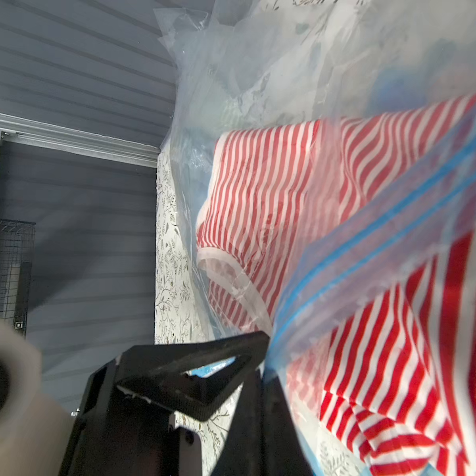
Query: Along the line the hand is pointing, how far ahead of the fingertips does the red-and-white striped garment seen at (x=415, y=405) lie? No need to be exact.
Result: 3 centimeters
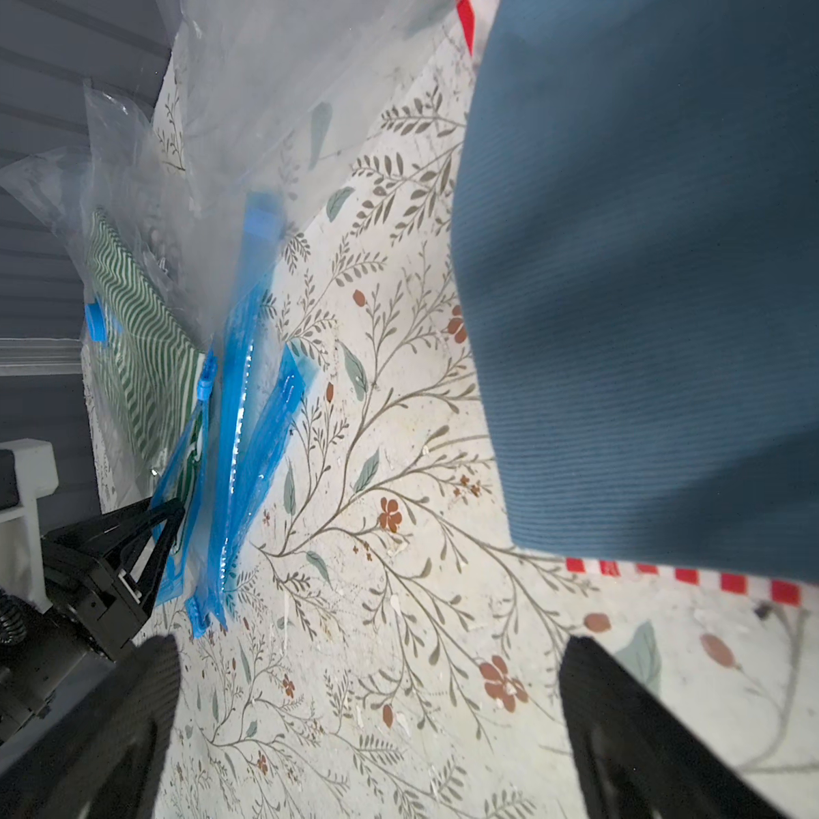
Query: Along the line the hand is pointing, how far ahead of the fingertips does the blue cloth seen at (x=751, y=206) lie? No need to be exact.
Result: 4 centimeters
